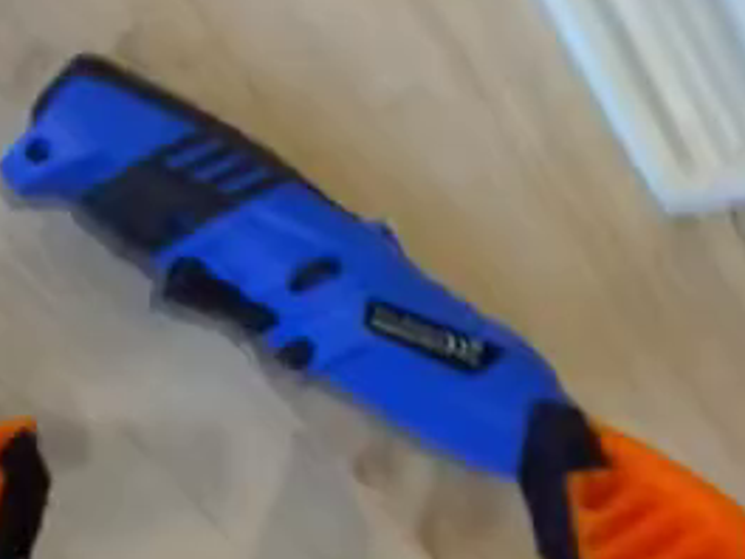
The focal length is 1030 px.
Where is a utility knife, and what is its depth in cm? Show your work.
Location: (283, 266)
Opposite edges: (249, 336), (332, 202)
Size in pixels = √((332 - 249)² + (336 - 202)²) = 158 px
Real size ≈ 4.7 cm
Depth = focal length · real size / size in pixels = 1030 · 4.7 / 158 = 30.6 cm
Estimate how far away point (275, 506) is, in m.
0.342
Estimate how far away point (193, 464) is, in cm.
32.9
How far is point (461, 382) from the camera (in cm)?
32.3
